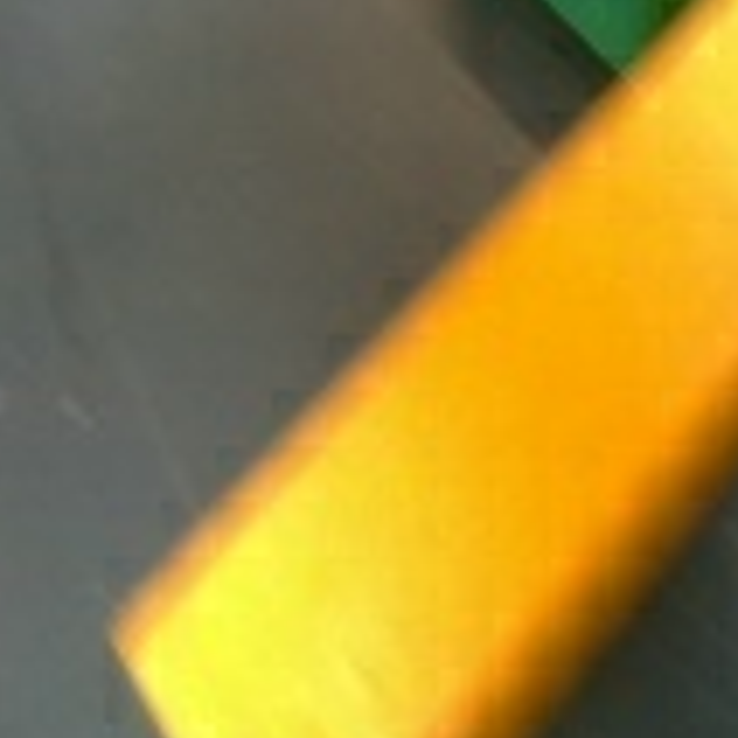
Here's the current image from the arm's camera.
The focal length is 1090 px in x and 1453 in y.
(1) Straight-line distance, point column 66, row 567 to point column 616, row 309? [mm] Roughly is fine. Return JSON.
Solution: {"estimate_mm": 100}
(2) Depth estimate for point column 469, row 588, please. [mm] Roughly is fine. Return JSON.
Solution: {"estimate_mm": 148}
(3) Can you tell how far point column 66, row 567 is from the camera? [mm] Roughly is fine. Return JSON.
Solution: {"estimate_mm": 197}
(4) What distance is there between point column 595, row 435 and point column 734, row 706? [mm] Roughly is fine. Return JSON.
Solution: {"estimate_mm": 48}
